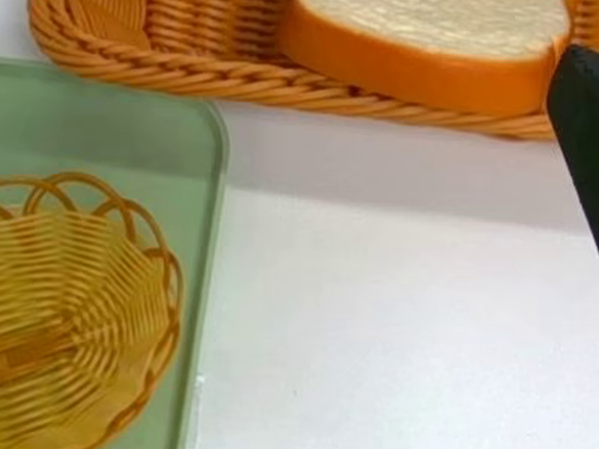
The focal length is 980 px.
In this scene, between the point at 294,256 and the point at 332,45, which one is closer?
the point at 332,45

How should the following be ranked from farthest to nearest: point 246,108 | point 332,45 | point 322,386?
point 246,108
point 322,386
point 332,45

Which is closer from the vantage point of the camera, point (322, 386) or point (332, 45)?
point (332, 45)

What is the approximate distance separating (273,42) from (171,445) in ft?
0.61

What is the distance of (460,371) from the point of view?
433 millimetres

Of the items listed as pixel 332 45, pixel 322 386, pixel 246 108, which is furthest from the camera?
pixel 246 108

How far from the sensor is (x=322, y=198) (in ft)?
1.47

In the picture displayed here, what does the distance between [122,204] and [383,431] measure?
0.464 ft

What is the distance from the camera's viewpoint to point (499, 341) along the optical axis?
0.44 metres

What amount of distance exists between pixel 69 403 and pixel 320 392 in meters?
0.10

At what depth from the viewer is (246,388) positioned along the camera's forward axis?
42.2 cm

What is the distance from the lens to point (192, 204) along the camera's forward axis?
44.0 cm

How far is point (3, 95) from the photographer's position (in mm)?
446

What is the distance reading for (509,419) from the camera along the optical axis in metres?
0.43

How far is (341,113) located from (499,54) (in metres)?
0.06

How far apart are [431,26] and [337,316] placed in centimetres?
13.4

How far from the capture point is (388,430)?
423mm

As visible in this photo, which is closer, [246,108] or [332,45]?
[332,45]

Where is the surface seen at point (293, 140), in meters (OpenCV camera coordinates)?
(-0.004, -0.039, 0.456)

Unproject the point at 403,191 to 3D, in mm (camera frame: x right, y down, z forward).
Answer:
(43, -16, 454)

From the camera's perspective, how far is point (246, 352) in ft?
1.40

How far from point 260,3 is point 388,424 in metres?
0.20

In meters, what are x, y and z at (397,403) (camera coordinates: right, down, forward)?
(0.037, 0.072, 0.426)
